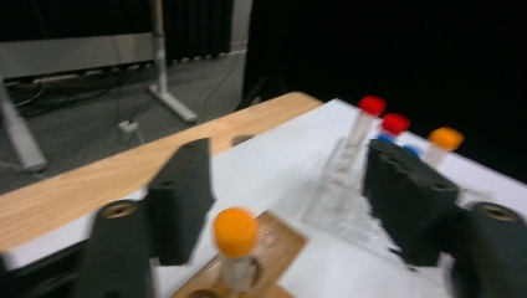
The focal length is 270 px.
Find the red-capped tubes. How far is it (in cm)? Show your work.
Location: (372, 107)
Opposite edges: (348, 142), (377, 96)
Span in the image = √((377 − 348)² + (142 − 96)²) = 54 px
Real span ≈ 5.5 cm
Depth = focal length × real span / span in the image = 270 × 5.5 / 54 = 27.5 cm
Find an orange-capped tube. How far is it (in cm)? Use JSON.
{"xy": [236, 247], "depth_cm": 12.1}
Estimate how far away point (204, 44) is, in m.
2.30
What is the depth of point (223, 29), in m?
2.36
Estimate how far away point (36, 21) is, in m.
1.40
